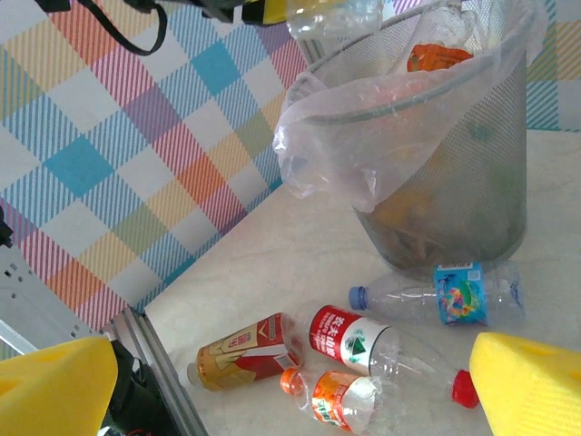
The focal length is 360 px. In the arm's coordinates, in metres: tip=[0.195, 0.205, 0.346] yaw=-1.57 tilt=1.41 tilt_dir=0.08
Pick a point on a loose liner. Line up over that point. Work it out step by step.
Loose liner: at (336, 153)
Spot straight below the gripper: below the picture
Offset right in the picture ≈ 0.010 m
Offset up in the picture ≈ 0.258 m
Picture right, in the arm's axes = (cos(yaw), sin(yaw)) = (cos(-1.57), sin(-1.57)) = (0.001, -1.000)
Picture up, in the arm's axes = (-sin(yaw), cos(yaw)) = (1.000, 0.001)
Move = offset right × picture right + offset up × picture up = 0.010 × (0.001, -1.000) + 0.258 × (1.000, 0.001) = (0.258, -0.010) m
Target = tip + move = (0.195, 0.205) + (0.258, -0.010) = (0.453, 0.195) m
Length of the move = √(0.258² + (-0.010)²) = 0.258 m
Lined up before the move (within 0.02 m)? 0.258 ≥ 0.02, so no
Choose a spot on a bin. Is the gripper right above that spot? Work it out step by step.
Bin: at (454, 182)
Spot straight below the gripper: below the picture
Offset right in the picture ≈ 0.108 m
Offset up in the picture ≈ 0.259 m
Picture right, in the arm's axes = (cos(yaw), sin(yaw)) = (cos(-1.57), sin(-1.57)) = (0.001, -1.000)
Picture up, in the arm's axes = (-sin(yaw), cos(yaw)) = (1.000, 0.001)
Move = offset right × picture right + offset up × picture up = 0.108 × (0.001, -1.000) + 0.259 × (1.000, 0.001) = (0.259, -0.108) m
Target = tip + move = (0.195, 0.205) + (0.259, -0.108) = (0.454, 0.097) m
Length of the move = √(0.259² + (-0.108)²) = 0.281 m
Lined up (within 0.02 m)? 0.281 ≥ 0.02, so no
